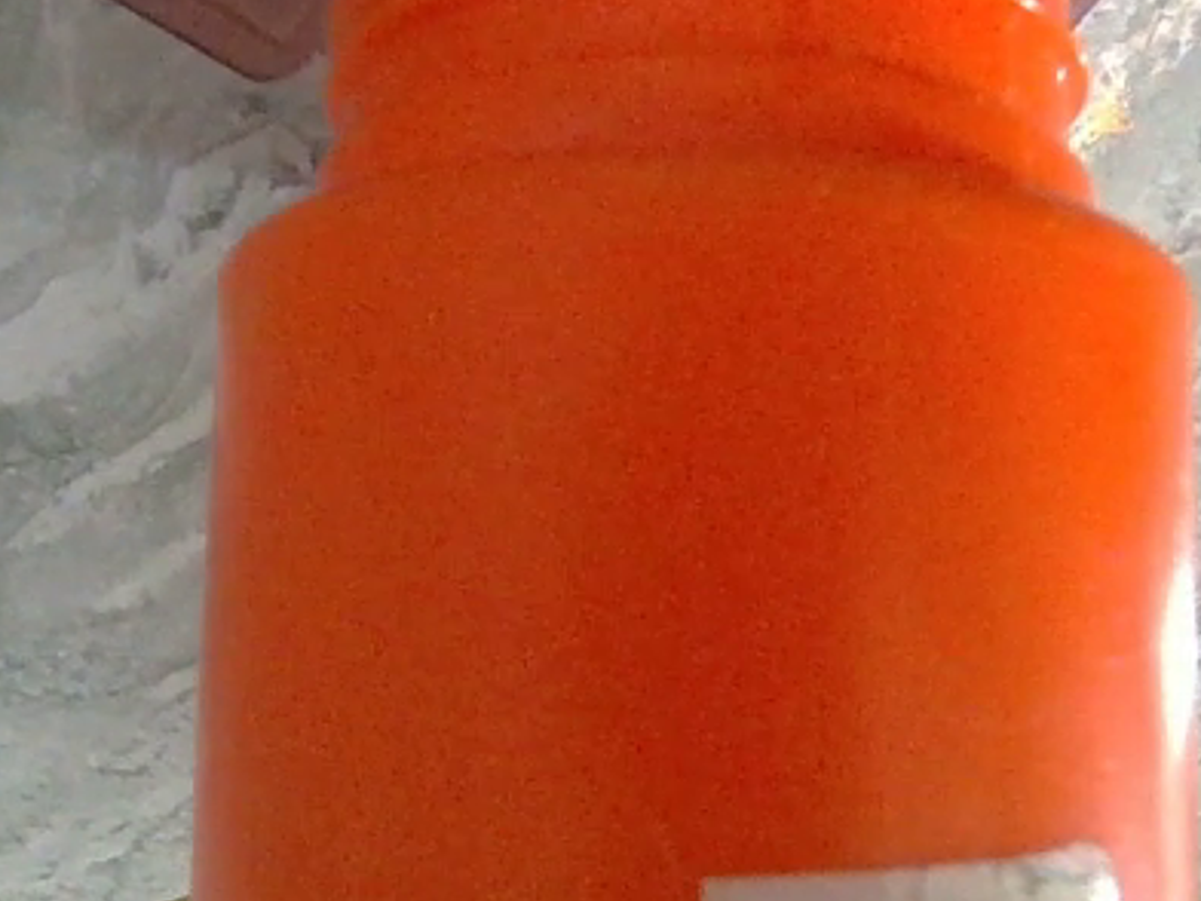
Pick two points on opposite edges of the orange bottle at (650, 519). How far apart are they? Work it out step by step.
Physical size ≈ 5.1 cm
Opposite edges: (215, 519), (1190, 519)
Apparent size = 1190 − 215 = 975 px
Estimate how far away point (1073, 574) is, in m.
0.056
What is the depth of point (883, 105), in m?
0.059
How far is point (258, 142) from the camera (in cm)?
10.3
